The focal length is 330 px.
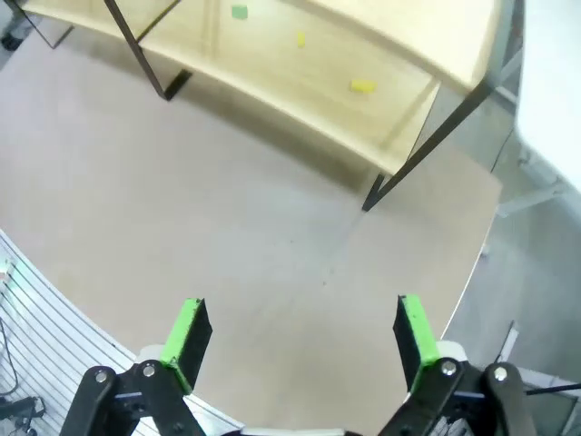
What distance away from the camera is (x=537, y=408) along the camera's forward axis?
3.648ft

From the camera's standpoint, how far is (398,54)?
0.20 meters

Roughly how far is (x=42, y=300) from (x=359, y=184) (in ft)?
2.45

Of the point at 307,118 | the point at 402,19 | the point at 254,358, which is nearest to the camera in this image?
the point at 402,19

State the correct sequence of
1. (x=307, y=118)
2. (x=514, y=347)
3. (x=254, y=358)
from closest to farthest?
(x=307, y=118) → (x=254, y=358) → (x=514, y=347)

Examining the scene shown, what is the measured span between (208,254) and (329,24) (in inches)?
15.26

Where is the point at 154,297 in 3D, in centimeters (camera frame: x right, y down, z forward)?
(-21.6, 11.6, 48.5)

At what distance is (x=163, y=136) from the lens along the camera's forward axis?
530 millimetres

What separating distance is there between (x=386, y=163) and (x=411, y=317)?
281 millimetres

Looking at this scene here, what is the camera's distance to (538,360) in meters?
1.24

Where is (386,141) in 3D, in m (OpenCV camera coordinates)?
(0.115, -0.100, 0.370)

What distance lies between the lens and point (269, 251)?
0.50 metres

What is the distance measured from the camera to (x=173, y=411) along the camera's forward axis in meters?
0.08

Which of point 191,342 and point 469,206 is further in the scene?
point 469,206

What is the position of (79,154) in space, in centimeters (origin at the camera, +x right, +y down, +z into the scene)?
(-39.7, -13.3, 52.0)

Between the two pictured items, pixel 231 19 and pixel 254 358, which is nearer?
pixel 231 19

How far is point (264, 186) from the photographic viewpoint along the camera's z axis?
52.0 centimetres

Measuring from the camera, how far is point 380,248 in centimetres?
51.0

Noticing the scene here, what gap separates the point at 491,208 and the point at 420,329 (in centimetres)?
53.8

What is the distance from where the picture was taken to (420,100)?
0.38m

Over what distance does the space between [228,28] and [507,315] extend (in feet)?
5.23

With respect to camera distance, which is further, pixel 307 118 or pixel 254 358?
pixel 254 358
